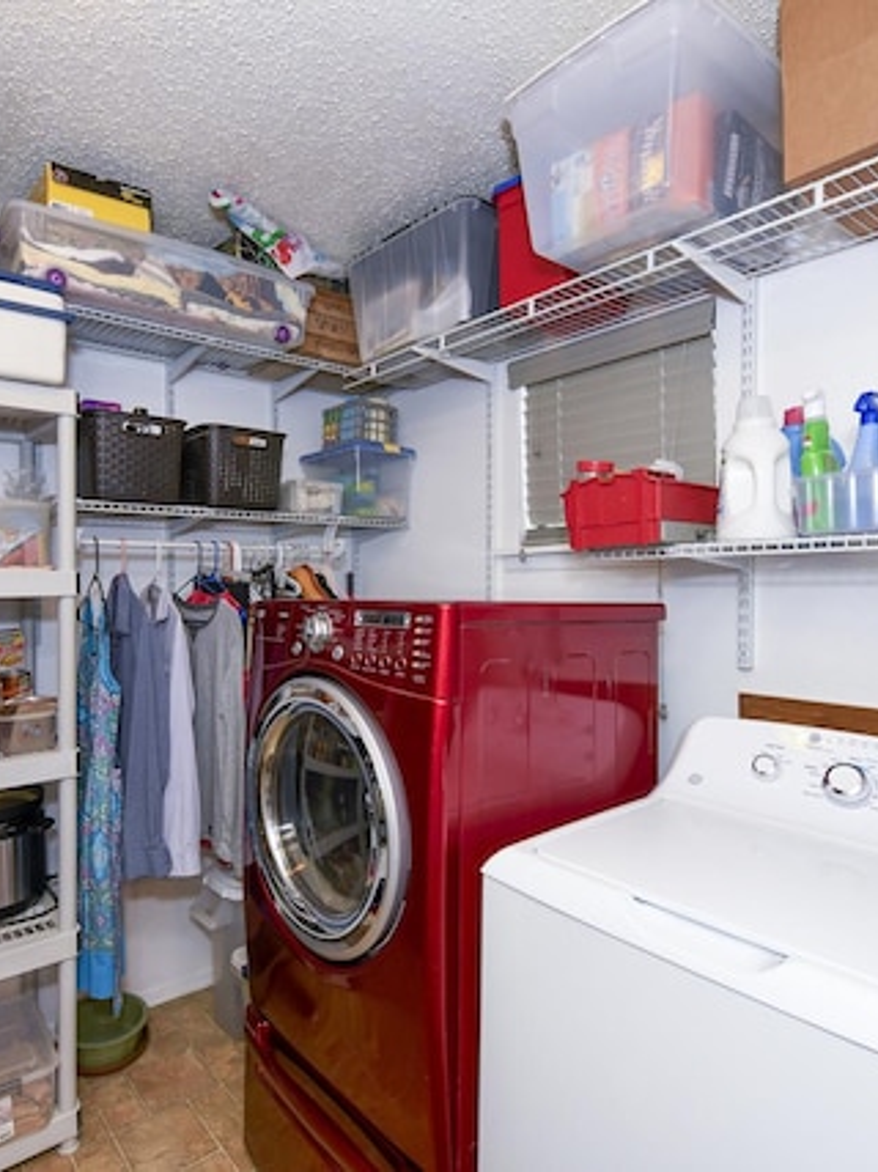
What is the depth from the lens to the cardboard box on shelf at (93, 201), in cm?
183.5
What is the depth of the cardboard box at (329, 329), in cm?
234.4
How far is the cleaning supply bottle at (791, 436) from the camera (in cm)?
145.1
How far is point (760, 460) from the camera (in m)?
1.443
